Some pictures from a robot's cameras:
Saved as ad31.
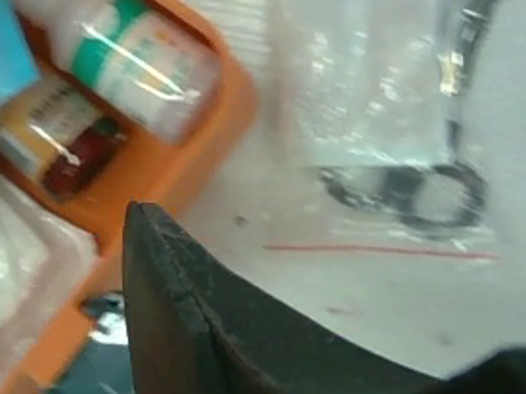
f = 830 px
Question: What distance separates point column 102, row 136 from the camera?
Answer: About 342mm.

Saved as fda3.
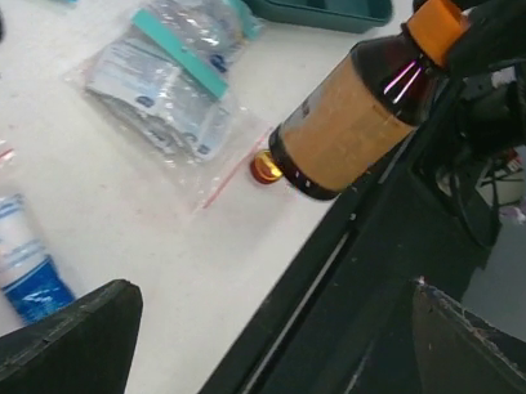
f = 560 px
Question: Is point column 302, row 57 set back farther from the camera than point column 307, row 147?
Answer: Yep.

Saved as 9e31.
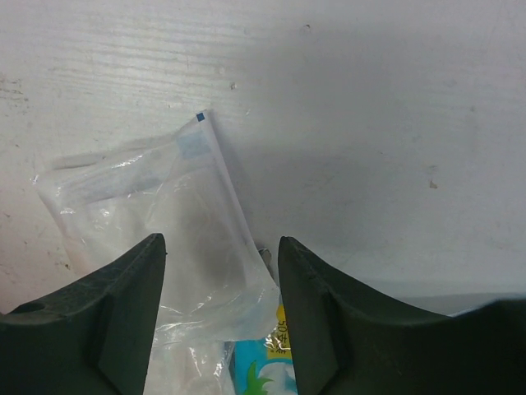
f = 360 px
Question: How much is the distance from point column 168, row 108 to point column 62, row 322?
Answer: About 125mm.

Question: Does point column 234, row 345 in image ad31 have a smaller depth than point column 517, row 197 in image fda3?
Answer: Yep.

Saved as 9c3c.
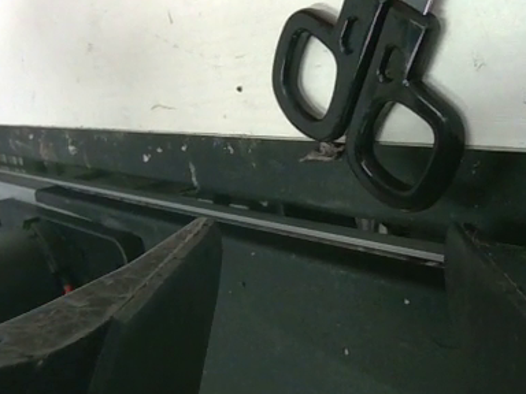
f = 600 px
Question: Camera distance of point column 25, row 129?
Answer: About 404mm.

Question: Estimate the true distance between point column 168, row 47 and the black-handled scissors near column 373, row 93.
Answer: About 102mm.

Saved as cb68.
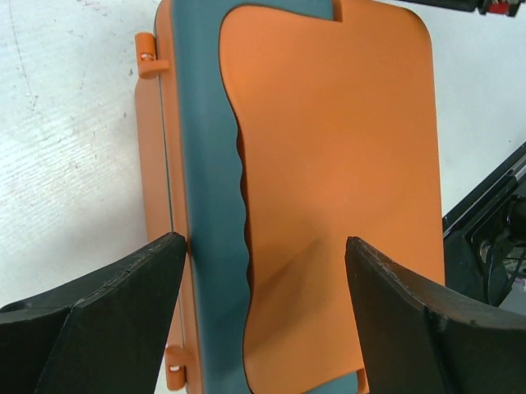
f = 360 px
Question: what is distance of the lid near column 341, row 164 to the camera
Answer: About 171mm.

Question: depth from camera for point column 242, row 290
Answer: About 149mm.

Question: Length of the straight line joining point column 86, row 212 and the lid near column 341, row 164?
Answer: About 193mm.

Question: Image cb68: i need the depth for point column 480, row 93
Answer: About 468mm.

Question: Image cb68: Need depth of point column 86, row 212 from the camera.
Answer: About 264mm.

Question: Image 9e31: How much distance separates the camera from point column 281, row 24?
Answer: About 152mm.

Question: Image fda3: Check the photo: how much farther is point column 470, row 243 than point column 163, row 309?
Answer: About 173mm.

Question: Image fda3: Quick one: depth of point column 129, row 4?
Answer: About 397mm.

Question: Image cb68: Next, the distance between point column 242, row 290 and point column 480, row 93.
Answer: About 474mm.

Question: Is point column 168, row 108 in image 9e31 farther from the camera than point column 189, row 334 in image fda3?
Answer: Nope.

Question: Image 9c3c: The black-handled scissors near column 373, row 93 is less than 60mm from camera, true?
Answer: Nope.

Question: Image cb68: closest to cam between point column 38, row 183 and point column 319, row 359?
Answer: Point column 319, row 359.

